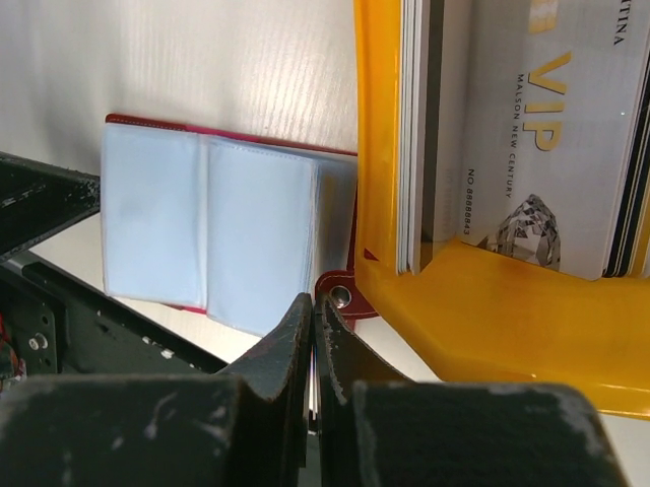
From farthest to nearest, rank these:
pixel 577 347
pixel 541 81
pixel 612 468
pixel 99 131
1. pixel 99 131
2. pixel 541 81
3. pixel 577 347
4. pixel 612 468

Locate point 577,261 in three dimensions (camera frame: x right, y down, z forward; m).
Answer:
(0.075, 0.004, 0.116)

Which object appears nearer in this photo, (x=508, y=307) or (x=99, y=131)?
(x=508, y=307)

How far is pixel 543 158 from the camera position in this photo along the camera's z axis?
0.393 ft

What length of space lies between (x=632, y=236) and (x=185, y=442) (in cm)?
12.6

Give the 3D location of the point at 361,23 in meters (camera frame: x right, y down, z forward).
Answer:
(0.012, -0.072, 0.127)

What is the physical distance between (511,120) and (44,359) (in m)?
0.363

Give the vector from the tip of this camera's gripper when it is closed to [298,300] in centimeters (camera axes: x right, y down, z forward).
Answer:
(-0.5, -0.2, -1.7)

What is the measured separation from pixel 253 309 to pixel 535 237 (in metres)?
0.142

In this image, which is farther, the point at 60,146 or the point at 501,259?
the point at 60,146

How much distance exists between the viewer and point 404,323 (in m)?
0.115

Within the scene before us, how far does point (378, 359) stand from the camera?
0.086 m

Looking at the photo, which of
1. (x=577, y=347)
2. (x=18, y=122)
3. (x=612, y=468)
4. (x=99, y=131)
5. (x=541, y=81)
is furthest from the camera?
(x=18, y=122)

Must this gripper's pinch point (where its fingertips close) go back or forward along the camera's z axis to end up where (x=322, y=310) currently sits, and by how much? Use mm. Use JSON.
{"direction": "back", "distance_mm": 28}

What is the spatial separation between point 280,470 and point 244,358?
3.3cm

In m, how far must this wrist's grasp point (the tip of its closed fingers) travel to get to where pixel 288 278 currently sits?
0.053

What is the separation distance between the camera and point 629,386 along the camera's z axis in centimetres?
8.2

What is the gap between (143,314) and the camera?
0.864ft

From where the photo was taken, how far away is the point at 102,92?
0.727 feet

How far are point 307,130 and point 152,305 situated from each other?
0.158 metres

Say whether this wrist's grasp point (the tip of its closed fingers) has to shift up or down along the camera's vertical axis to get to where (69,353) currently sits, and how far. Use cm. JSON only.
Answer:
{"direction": "down", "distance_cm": 6.4}

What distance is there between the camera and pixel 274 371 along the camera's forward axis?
0.255 feet

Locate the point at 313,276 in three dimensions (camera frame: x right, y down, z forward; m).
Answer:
(-0.006, 0.014, 0.193)

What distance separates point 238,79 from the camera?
18.5 centimetres

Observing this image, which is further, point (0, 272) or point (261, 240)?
point (0, 272)

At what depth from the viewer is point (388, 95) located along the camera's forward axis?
0.120 metres
